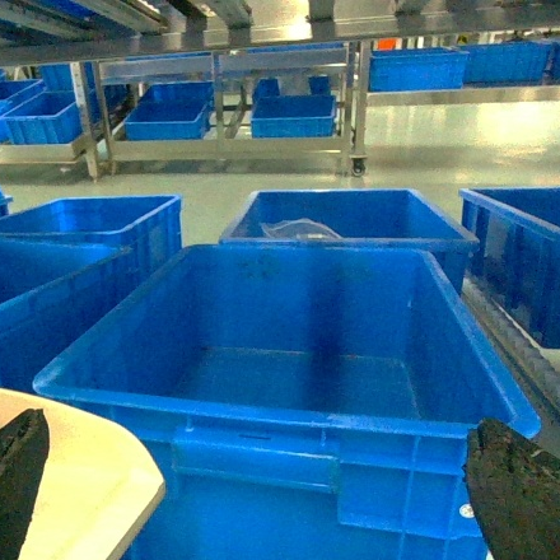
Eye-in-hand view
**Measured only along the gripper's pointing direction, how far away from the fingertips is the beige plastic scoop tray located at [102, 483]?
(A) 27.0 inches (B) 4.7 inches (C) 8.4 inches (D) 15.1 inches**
(B) 4.7 inches

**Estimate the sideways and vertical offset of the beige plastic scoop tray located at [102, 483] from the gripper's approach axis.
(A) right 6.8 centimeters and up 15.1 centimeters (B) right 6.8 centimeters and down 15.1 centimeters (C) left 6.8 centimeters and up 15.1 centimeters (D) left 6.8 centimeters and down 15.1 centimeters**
(D) left 6.8 centimeters and down 15.1 centimeters

